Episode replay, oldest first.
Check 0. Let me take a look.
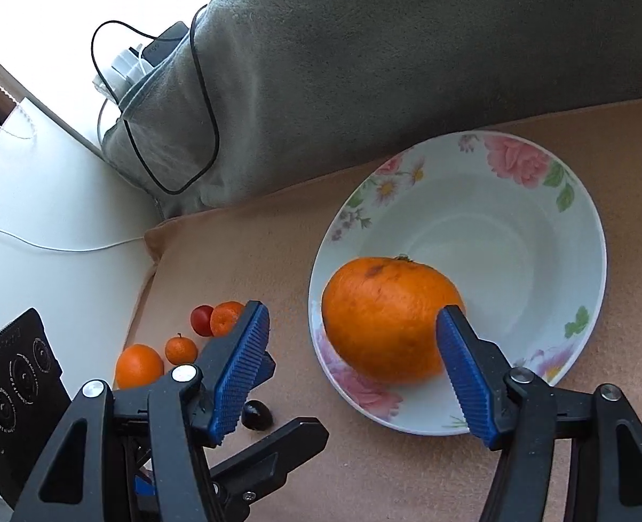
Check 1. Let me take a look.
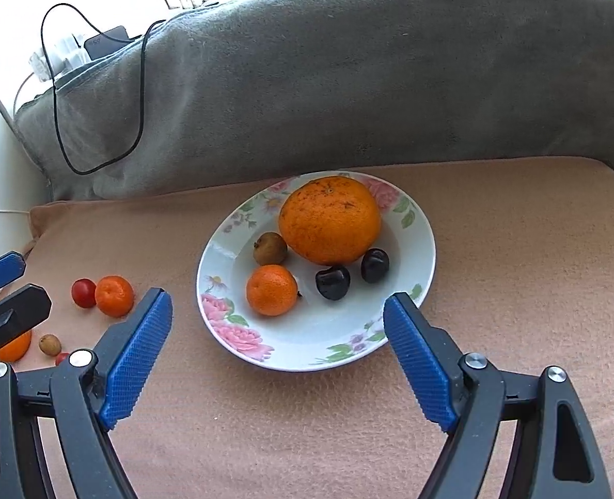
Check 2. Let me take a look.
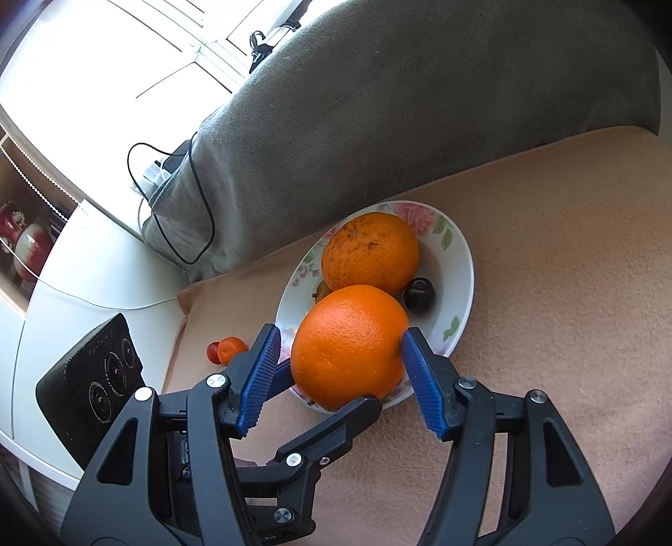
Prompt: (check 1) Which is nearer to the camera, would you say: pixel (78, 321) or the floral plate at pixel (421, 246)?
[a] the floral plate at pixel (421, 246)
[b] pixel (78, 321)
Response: a

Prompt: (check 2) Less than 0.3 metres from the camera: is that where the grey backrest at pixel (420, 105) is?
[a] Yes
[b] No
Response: a

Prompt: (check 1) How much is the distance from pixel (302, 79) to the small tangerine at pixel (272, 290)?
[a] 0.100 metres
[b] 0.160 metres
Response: b

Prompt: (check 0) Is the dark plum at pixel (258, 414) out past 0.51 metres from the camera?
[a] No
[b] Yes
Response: a

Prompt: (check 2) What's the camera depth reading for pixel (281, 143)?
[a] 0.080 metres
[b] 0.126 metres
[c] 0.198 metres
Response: c

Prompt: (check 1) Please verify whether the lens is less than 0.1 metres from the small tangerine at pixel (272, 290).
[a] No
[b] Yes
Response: a

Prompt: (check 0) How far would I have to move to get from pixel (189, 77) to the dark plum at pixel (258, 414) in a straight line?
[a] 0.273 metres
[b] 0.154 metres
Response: a

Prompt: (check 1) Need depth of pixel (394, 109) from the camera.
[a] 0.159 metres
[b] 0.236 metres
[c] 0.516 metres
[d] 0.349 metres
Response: b

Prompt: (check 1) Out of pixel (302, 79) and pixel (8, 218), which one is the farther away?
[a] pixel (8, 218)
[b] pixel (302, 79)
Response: a

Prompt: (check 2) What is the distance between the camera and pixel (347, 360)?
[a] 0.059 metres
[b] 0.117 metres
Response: b

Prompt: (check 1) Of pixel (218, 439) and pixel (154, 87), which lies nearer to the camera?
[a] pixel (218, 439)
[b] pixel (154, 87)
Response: a

